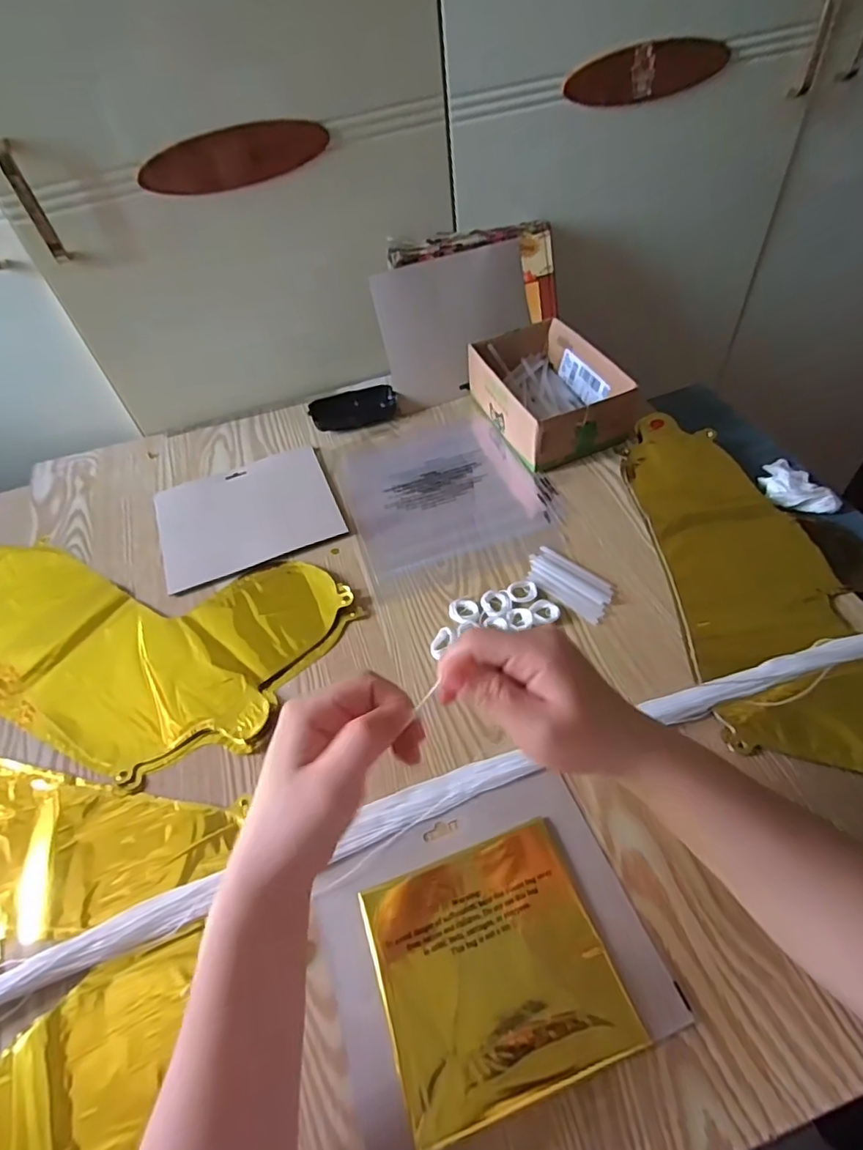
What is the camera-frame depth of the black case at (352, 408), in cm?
71.7
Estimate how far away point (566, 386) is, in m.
0.622
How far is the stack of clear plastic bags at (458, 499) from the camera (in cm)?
63.7
